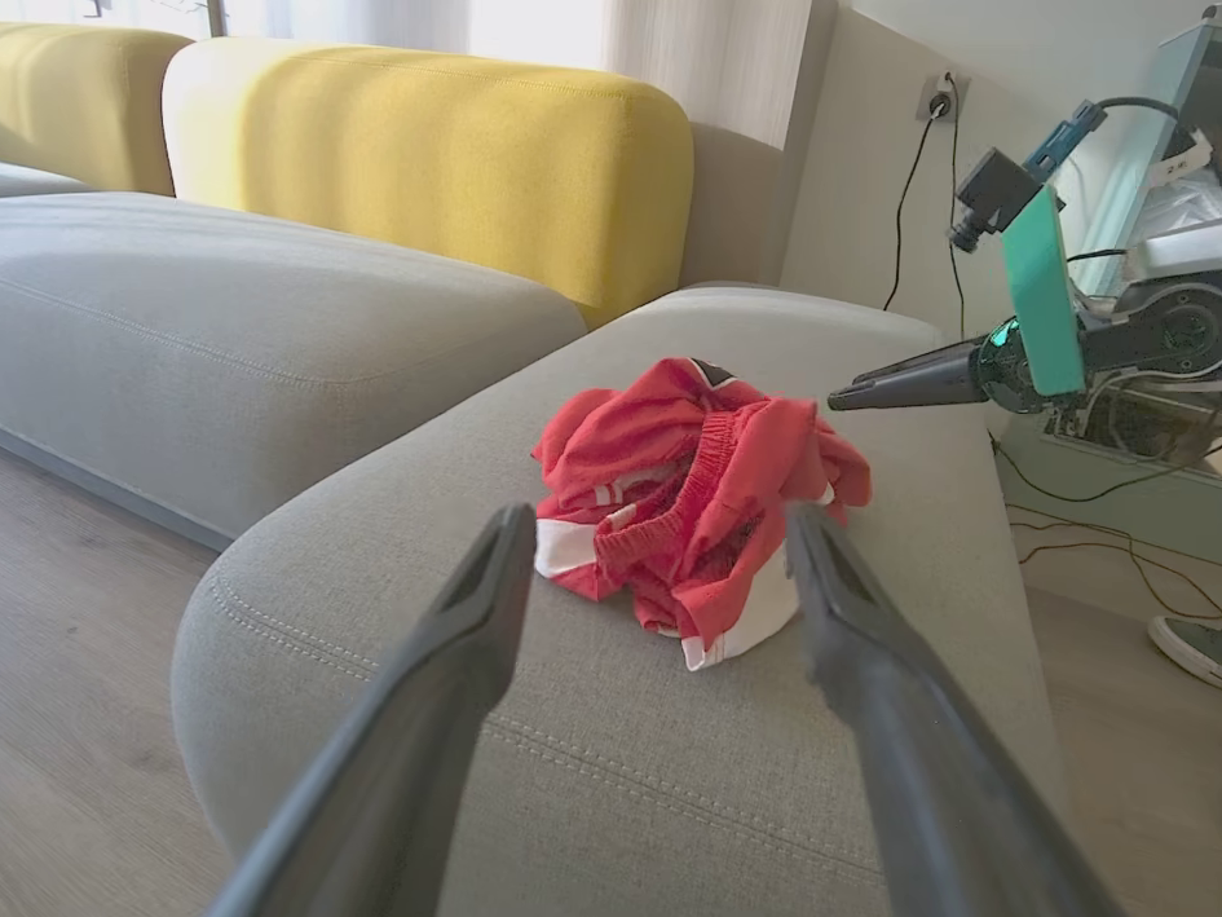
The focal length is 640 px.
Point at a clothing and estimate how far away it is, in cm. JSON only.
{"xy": [696, 503], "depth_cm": 33.8}
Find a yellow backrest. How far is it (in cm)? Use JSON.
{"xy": [436, 157], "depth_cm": 110.3}
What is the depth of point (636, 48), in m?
1.232
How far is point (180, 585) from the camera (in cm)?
80.0
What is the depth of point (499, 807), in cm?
31.1
